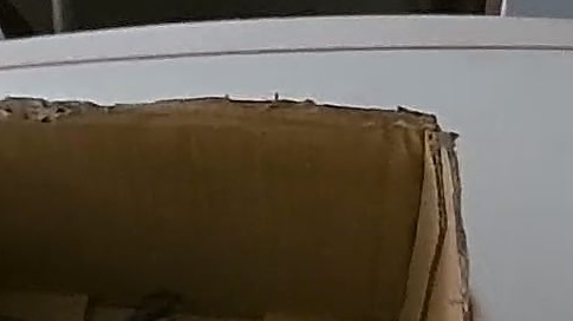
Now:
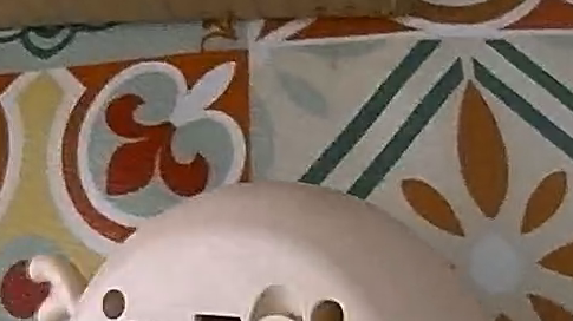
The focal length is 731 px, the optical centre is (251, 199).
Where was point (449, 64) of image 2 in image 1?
out of view
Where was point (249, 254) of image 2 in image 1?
out of view
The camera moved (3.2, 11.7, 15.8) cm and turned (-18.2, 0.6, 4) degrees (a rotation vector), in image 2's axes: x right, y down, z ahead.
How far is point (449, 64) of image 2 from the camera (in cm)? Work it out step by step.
Match in image 1: out of view, so can't triangulate
Estimated depth: about 14.4 cm
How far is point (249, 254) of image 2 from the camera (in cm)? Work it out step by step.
Match in image 1: out of view, so can't triangulate
Estimated depth: about 9.5 cm
